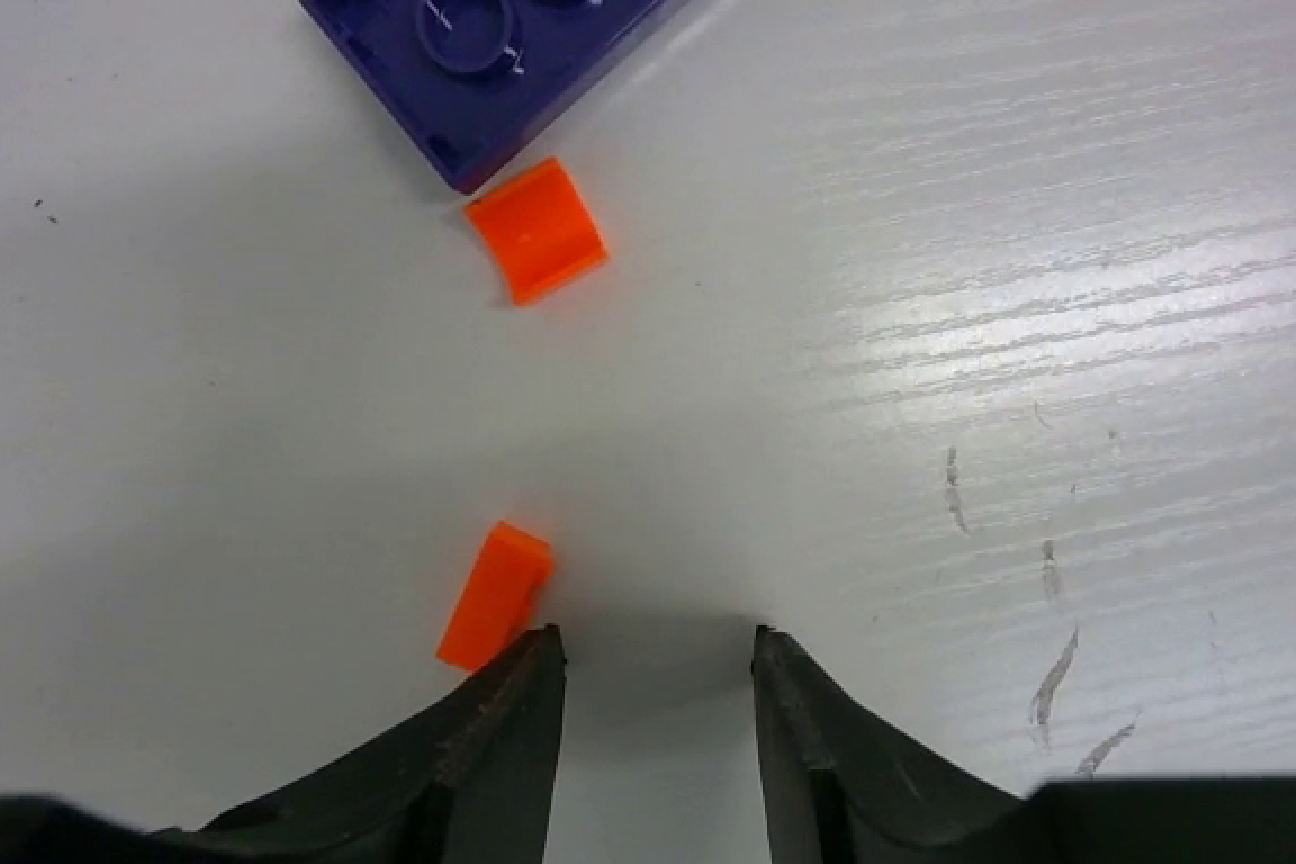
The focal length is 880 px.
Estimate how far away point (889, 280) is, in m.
0.136
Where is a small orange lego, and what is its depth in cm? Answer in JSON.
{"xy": [496, 595], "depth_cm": 14.5}
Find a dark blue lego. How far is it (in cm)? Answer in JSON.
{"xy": [496, 55], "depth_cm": 12.0}
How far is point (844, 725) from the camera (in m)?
0.098
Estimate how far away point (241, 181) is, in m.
0.134
